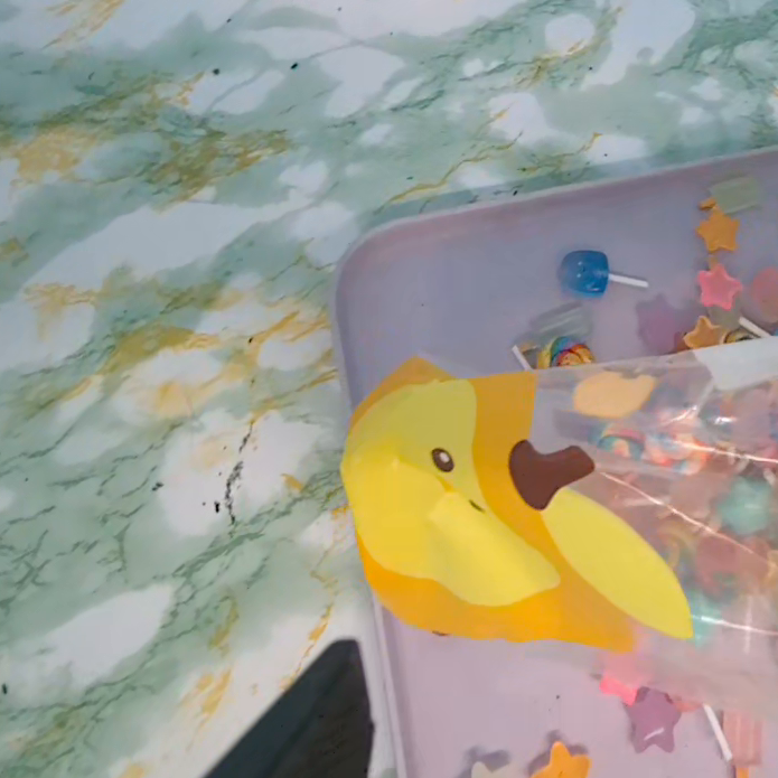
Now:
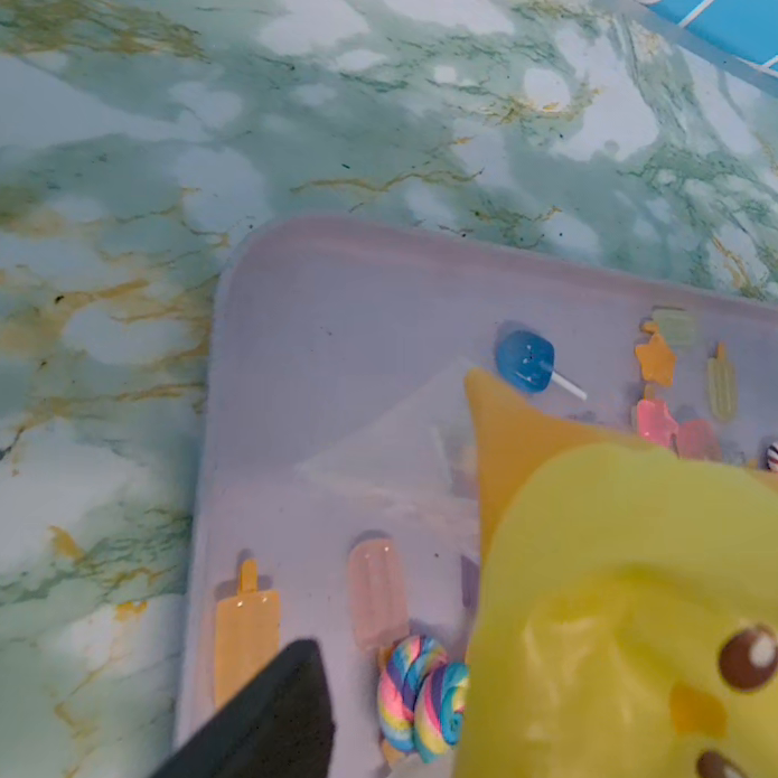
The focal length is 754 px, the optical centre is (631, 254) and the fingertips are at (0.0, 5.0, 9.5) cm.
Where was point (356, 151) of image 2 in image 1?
[415, 163]
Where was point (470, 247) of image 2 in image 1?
[515, 203]
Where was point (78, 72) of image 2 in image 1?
[222, 194]
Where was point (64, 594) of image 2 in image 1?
[299, 510]
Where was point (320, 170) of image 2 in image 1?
[392, 189]
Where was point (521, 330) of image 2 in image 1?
[574, 251]
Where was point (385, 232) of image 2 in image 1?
[441, 219]
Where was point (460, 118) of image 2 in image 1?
[494, 97]
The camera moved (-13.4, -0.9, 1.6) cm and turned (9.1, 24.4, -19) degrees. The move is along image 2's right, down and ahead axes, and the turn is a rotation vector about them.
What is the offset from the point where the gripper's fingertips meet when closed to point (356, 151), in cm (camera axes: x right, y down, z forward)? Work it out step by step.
Same point in image 1: (415, 163)
Lens distortion: small
With the camera's turn undone = (415, 163) rotated by (-9.1, -24.4, 19) degrees = (40, 134)
Shift in x = 40 - 356 = -316 px
Pixels from centre = 40 - 631 = -591 px
Depth = (focal length * move right - pixels from centre * move ahead) / shift = (754 * (-13.4) - (-591) * 1.6) / (-316) = (-10103.6 - (-945.6)) / (-316) = -9158 / (-316) = 29.0 cm
Right of the camera ≈ -10.6 cm
Down from the camera ≈ -3.7 cm
Offset = (right, down, depth) - fingertips = (-10.6, -3.7, 29.0) - (0.0, 5.0, 9.5) = (-10.6, -8.7, 19.5) cm
If I closed now, would that point be between the fingertips? no
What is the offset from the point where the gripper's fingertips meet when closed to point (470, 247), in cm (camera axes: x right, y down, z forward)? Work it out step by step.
Same point in image 1: (515, 203)
Lens distortion: small
With the camera's turn undone = (515, 203) rotated by (-9.1, -24.4, 19) degrees = (153, 223)
Shift in x = 153 - 470 = -317 px
Pixels from centre = 153 - 631 = -478 px
Depth = (focal length * move right - pixels from centre * move ahead) / shift = (754 * (-13.4) - (-478) * 1.6) / (-317) = (-10103.6 - (-764.8)) / (-317) = -9338.8 / (-317) = 29.5 cm
Right of the camera = (x - centre x) * depth / focal length = (470 - 631) * 29.5 / 754 = -6.3 cm
Down from the camera = (y - centre y) * depth / focal length = (247 - 254) * 29.5 / 754 = -0.3 cm
Offset = (right, down, depth) - fingertips = (-6.3, -0.3, 29.5) - (0.0, 5.0, 9.5) = (-6.3, -5.3, 20.0) cm
If I closed now, would that point be between the fingertips? no
